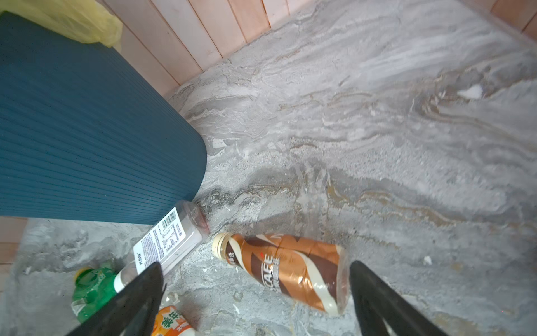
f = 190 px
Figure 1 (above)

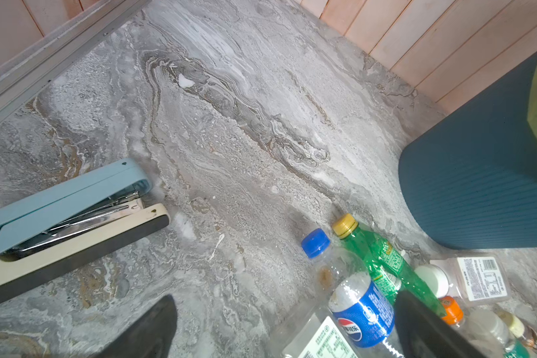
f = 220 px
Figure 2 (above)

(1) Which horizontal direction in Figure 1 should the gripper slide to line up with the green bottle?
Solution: Left.
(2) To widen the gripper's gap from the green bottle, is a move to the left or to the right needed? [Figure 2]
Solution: Left.
